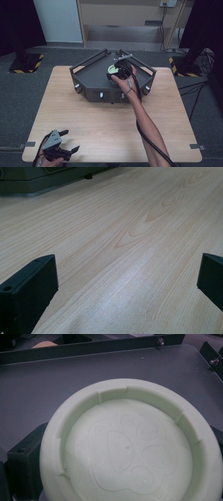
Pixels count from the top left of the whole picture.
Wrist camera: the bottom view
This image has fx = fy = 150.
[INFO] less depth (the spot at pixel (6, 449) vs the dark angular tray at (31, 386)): The spot at pixel (6, 449).
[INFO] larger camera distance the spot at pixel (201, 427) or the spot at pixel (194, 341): The spot at pixel (194, 341).
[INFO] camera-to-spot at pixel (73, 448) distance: 6.9 cm.
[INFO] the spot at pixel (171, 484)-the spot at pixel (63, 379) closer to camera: The spot at pixel (171, 484).
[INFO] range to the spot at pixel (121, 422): 7.7 cm.
